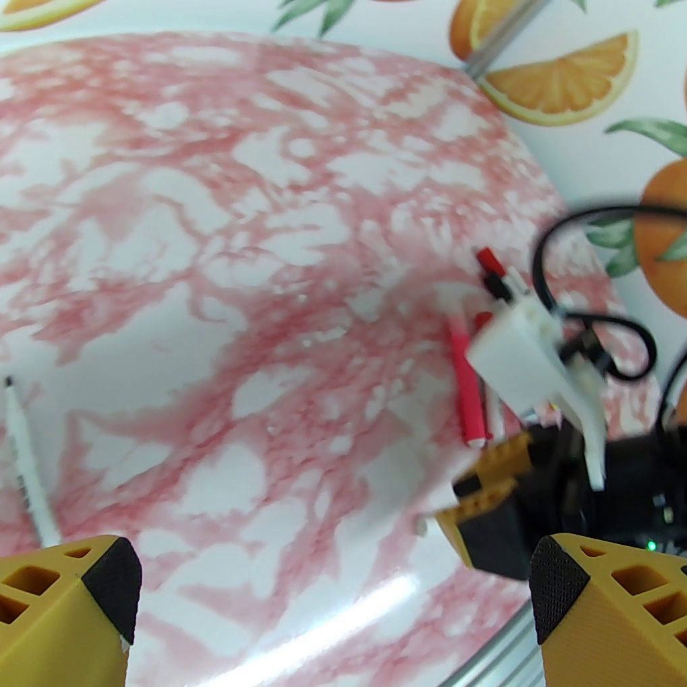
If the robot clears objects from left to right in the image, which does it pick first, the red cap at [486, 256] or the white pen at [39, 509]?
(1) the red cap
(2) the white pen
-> 2
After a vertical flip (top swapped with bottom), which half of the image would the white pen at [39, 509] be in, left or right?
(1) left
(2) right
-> 1
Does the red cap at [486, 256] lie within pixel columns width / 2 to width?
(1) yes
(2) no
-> 1
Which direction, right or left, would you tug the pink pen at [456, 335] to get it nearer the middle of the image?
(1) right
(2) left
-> 2
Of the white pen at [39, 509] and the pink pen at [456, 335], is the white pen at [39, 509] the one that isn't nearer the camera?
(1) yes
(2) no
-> 2
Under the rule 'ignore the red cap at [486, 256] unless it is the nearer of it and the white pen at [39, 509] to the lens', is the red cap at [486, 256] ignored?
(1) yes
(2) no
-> 1
